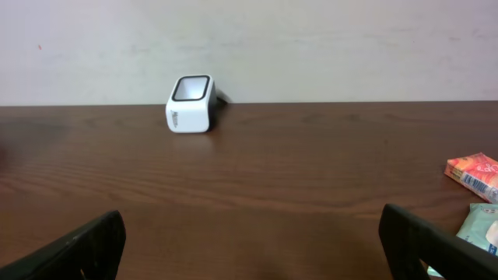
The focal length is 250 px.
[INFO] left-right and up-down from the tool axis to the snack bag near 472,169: 11.6 inches to the right and 4.0 inches down
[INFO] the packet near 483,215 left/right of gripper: right
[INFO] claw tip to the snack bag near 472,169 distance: 14.9 inches
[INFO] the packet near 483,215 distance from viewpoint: 10.7 inches
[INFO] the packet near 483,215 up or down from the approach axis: down
